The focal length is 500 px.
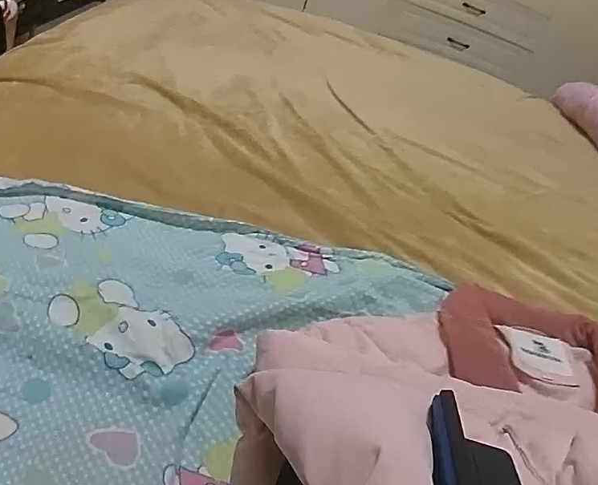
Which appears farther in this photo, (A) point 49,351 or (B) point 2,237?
(B) point 2,237

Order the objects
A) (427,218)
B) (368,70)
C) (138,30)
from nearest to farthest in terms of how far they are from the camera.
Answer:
(427,218) < (138,30) < (368,70)

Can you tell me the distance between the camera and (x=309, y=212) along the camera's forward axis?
0.559 meters

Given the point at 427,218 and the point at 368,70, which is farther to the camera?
the point at 368,70

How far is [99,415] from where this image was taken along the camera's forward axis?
12.16 inches

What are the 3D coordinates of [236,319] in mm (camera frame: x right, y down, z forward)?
(-53, 62, 405)

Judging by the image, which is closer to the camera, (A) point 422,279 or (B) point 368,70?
(A) point 422,279

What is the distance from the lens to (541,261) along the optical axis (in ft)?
2.019

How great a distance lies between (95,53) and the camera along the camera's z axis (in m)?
0.784

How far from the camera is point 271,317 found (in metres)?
0.419

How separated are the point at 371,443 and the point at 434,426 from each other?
1.8cm

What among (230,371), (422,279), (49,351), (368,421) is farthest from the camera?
(422,279)

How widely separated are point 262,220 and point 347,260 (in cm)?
10.1

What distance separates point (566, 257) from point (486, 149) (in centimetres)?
33.5

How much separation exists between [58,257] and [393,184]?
0.440 m

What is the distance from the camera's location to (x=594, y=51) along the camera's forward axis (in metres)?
2.175

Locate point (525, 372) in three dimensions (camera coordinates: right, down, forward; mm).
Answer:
(204, 118, 405)

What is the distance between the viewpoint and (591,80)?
7.457 feet

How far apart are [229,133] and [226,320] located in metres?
0.345

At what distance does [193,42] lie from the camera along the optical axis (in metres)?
0.956

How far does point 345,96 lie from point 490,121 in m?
0.395

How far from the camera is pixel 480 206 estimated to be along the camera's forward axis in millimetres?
697

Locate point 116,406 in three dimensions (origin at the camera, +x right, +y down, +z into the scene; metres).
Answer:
(-0.132, 0.110, 0.317)
